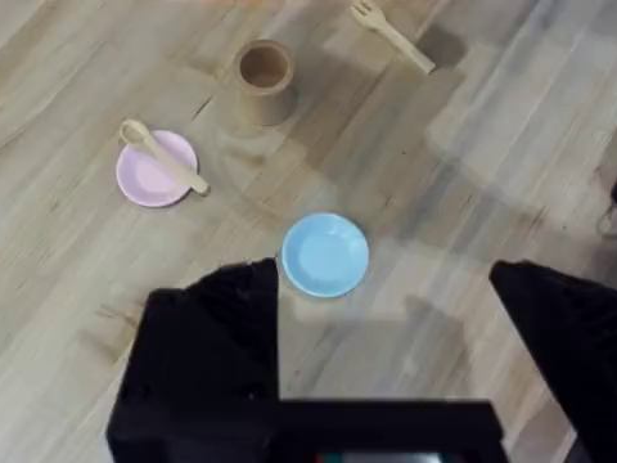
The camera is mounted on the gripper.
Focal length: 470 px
camera to point (111, 400) longer than camera to point (126, 37)? (Y/N)
N

Camera-to-light-blue plate @ (324, 252) range? No need to be exact. Say it as you would aloud.
four hundred thirty-six millimetres

What's the camera's distance to the wooden fork @ (393, 36)? No need to be exact. Say it as you would aloud.
five hundred millimetres

Find the real distance, not the image one, between the wooden fork @ (393, 36) and point (243, 41). No need to be exact. Say it as you would aloud.
one hundred fifty-nine millimetres

i need the depth for point (26, 72)
No need to be exact. Say it as you would aloud.
four hundred eighty-five millimetres

distance camera the tan container @ (262, 79)
No need to be exact. Say it as you would aloud.
four hundred sixty millimetres

How far off is the utensil @ (166, 157) from whoever took this picture? No need to be exact. Say it as you would aloud.
four hundred forty-six millimetres

What's the distance from my viewpoint to point (93, 313)? No need to be exact. Say it as you would aloud.
four hundred twenty millimetres

